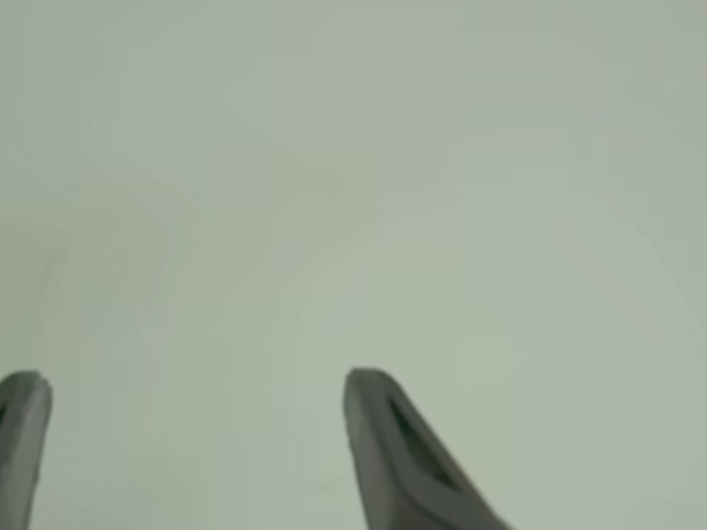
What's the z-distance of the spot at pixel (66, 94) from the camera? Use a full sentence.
The spot at pixel (66, 94) is at a depth of 20.9 in.
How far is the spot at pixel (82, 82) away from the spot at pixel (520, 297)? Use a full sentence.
The segment joining the spot at pixel (82, 82) and the spot at pixel (520, 297) has a length of 16.4 in.
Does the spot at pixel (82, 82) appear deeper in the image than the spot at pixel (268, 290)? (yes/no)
no
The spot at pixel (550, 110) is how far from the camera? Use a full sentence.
The distance between the lens and the spot at pixel (550, 110) is 24.9 in.
